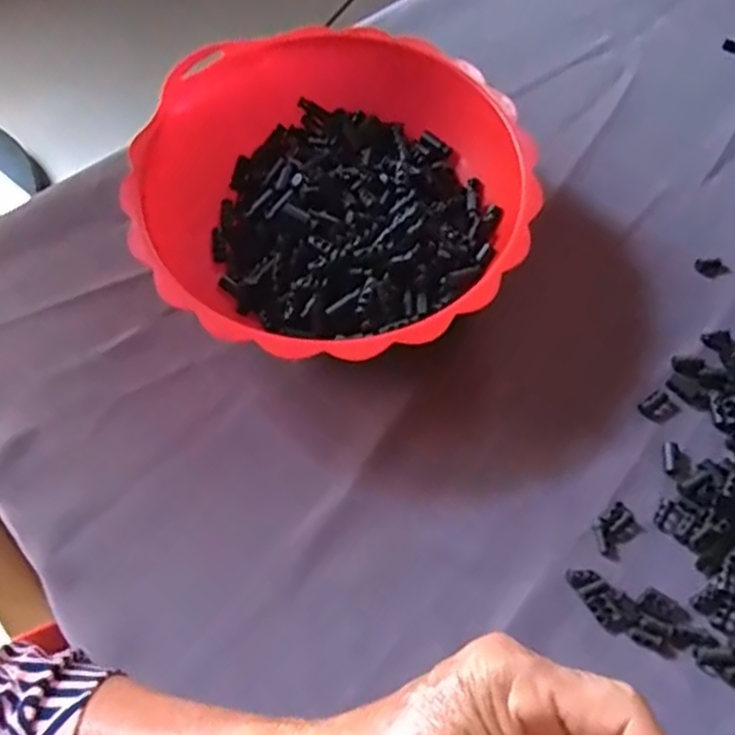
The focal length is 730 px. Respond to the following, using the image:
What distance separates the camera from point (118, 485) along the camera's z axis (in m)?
0.430

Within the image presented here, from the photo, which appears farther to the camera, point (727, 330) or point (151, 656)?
point (727, 330)

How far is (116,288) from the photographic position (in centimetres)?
49.0

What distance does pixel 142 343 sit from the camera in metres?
0.470

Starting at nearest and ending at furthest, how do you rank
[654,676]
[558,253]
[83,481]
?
[654,676] → [83,481] → [558,253]

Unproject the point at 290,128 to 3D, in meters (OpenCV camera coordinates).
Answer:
(-0.055, -0.169, 0.512)

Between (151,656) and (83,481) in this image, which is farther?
(83,481)

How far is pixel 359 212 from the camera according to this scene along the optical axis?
1.423ft

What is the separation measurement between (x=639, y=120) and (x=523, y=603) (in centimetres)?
37.0

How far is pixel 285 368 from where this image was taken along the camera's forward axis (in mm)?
452

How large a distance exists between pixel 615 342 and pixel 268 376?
0.726ft

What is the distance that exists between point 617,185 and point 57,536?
43.5 cm

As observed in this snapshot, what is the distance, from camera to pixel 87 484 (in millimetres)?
429

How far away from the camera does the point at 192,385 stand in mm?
455

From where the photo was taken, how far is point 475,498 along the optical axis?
42.8 cm

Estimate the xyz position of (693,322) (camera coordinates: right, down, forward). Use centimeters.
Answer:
(21.1, -2.9, 46.9)

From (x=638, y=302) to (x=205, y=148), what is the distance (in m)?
0.304

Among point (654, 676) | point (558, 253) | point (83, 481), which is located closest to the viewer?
point (654, 676)

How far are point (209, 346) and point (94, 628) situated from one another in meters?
0.176

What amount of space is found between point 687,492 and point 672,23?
0.397 m

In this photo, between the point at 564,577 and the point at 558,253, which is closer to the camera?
the point at 564,577

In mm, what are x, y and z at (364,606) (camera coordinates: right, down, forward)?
(-2, 135, 411)

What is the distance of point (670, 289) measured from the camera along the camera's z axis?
1.575ft
